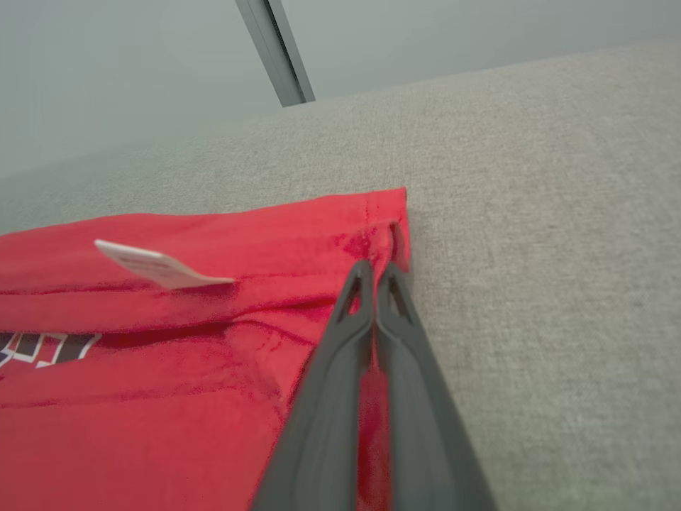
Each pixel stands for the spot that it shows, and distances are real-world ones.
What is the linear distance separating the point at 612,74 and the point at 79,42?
2.473ft

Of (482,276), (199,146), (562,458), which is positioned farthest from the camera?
(199,146)

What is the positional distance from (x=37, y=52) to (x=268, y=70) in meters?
0.41

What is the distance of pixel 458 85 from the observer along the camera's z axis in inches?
9.71

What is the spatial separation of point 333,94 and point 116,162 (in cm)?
36.8

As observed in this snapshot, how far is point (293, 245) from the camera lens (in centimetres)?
14.1

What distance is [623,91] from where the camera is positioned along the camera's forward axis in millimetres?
185

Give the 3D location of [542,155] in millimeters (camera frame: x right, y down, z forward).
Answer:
(101, -50, 162)

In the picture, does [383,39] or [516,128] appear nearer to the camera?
[516,128]

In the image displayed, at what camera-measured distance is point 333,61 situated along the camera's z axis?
21.41 inches

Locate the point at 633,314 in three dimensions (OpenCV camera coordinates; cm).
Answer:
(9.5, 1.9, 10.2)

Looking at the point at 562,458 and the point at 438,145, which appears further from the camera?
the point at 438,145

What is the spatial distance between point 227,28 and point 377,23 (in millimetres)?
229

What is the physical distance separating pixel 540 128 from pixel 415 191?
0.08 metres

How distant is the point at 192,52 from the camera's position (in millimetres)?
571

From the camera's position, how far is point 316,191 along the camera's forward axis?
0.623ft

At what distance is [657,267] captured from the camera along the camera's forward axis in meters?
0.11

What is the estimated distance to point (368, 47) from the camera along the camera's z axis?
517 mm

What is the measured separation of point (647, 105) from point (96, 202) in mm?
360

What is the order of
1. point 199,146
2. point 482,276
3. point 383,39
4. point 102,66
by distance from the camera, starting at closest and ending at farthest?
point 482,276 < point 199,146 < point 383,39 < point 102,66

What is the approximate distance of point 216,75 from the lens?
23.41 inches

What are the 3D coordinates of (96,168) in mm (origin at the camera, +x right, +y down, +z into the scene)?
(-219, -79, 330)

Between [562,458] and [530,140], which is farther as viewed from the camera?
[530,140]
